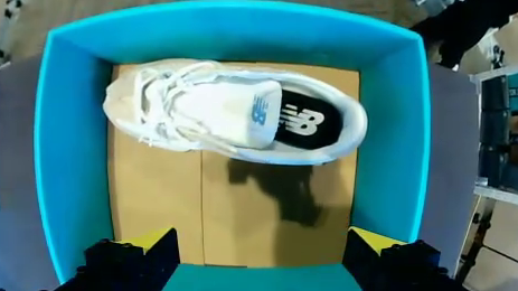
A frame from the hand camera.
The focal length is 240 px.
Operator: Compute the depth of the shoe near 259,115 in camera coordinates. Answer in centimeters.
Robot: about 20.7 cm
Operator: Not the length, the width: how wide is the shoe near 259,115? Answer in centimeters.
Robot: about 7.6 cm
